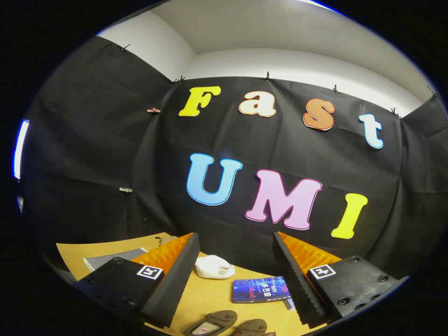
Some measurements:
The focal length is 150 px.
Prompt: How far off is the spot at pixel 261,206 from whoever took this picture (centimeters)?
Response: 77.6 cm.

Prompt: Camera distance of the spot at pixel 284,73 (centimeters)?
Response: 91.2 cm.

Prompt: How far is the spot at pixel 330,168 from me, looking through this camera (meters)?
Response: 0.678 m.

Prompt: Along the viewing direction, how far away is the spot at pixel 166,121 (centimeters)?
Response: 118.1 cm.

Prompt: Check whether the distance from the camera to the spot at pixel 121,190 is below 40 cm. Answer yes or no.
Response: No.

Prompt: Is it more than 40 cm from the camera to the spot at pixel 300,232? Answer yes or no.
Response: Yes.

